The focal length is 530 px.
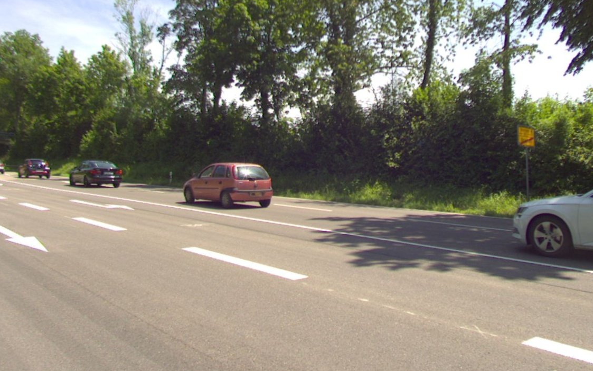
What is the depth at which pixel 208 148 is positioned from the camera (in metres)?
38.6

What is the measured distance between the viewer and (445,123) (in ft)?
89.1

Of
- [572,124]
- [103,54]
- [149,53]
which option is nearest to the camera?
[572,124]

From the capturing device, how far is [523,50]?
754 inches

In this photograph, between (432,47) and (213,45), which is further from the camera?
(213,45)

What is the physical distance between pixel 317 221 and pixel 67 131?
63.7 m

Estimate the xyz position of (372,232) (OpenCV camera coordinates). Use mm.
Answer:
(1618, 975, 11262)

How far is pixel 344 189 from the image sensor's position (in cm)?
2644

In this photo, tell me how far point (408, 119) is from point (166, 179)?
21748 mm

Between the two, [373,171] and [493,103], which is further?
[373,171]

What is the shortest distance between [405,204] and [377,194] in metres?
4.96

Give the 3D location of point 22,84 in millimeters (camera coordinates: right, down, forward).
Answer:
(-41046, -14842, 80294)

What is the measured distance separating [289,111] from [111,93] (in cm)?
4011

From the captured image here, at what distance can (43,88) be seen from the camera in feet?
234

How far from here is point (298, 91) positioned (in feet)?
107

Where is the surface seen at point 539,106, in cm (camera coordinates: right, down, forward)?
(1023, -322, 2154)

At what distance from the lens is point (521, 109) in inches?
879

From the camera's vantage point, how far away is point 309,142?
30.5 m

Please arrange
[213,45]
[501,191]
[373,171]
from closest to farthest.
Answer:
[501,191], [373,171], [213,45]

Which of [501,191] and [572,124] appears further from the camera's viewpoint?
[501,191]

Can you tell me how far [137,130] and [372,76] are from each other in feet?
82.5

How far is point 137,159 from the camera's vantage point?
160ft

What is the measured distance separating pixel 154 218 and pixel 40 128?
228ft
